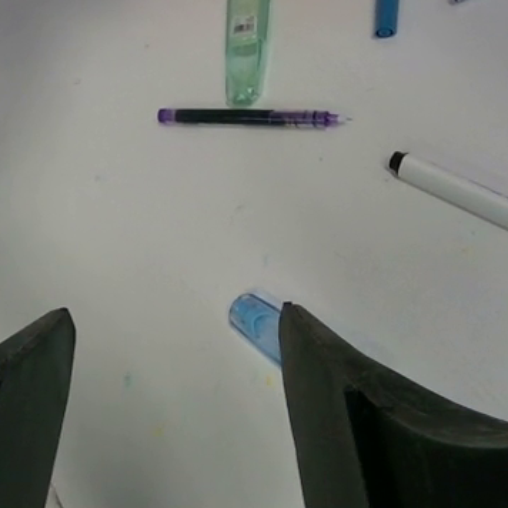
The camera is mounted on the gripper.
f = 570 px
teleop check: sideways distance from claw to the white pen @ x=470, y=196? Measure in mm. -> 139 mm to the right, approximately.
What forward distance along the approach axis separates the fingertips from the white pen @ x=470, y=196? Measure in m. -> Looks like 0.112 m.
